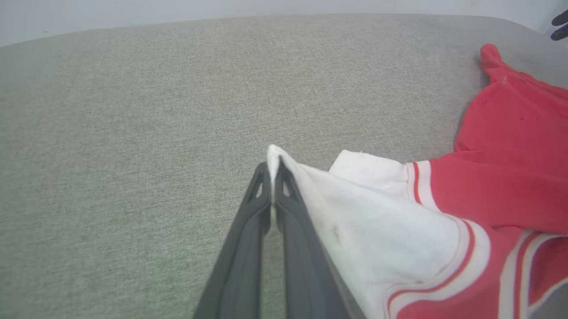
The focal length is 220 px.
Could you figure out which of the point at (309, 243) and the point at (190, 38) is farther away?

The point at (190, 38)

Could you figure out which of the point at (87, 163) and the point at (139, 104) is farther away?

The point at (139, 104)

Could you figure out which of the point at (369, 25) and the point at (222, 121) is farther away?

The point at (369, 25)

Tell me the distance from the camera to the point at (191, 104). No need to be exact.

199 millimetres

In three-dimensional space, how far apart are the point at (309, 243) and the point at (191, 104)? No need to be exact.

179 millimetres

